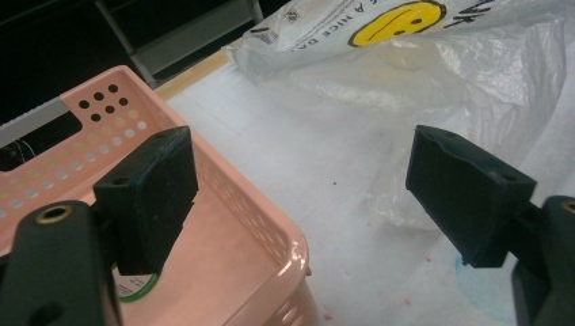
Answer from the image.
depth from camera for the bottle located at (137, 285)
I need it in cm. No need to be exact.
20
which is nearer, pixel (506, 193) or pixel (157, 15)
pixel (506, 193)
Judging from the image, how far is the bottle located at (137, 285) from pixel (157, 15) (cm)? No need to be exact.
160
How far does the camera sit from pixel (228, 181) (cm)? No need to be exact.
16
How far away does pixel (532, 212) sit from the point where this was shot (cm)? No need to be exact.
7
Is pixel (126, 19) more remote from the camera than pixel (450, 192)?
yes
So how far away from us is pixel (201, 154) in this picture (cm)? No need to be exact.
18
